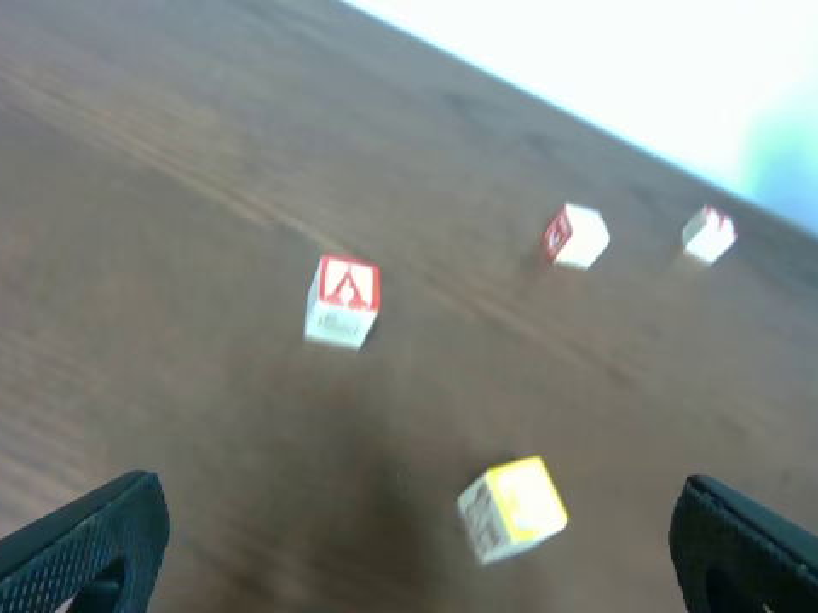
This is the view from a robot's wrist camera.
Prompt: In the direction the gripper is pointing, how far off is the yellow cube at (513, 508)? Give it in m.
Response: 0.095 meters

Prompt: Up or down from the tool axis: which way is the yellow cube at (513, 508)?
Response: down

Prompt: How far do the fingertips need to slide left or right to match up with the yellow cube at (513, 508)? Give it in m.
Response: right 0.040 meters

